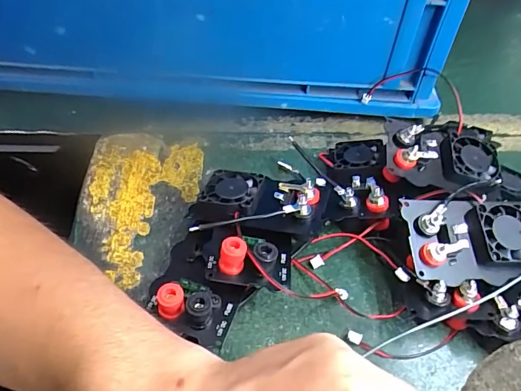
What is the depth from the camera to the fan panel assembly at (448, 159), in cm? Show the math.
Edge pixels: (386, 154), (497, 160)
Actual span across the view ≈ 8.4 cm
Span in pixels = √((497 − 386)² + (160 − 154)²) = 111 px
Focal length ≈ 420 px
Distance = focal length × actual span ÷ span in pixels = 420 × 8.4 ÷ 111 = 31.8 cm
